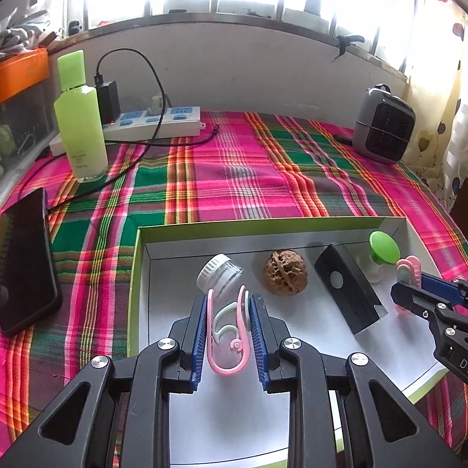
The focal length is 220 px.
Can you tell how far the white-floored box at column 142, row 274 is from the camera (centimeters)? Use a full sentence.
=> The z-distance from the camera to the white-floored box at column 142, row 274 is 13.1 centimeters.
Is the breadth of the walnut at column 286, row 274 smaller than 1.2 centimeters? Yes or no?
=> No
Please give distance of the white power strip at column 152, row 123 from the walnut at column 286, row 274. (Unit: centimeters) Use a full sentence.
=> Measured in 3D, the distance from the white power strip at column 152, row 123 to the walnut at column 286, row 274 is 27.3 centimeters.
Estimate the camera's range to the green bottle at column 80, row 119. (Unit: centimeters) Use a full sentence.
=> The green bottle at column 80, row 119 appears at a camera distance of 16.2 centimeters.
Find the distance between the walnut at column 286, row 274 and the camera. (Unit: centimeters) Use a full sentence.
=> The estimated depth of the walnut at column 286, row 274 from the camera is 13.4 centimeters.
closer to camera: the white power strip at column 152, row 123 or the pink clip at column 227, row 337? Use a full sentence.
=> Between the white power strip at column 152, row 123 and the pink clip at column 227, row 337, the one more in the foreground is the pink clip.
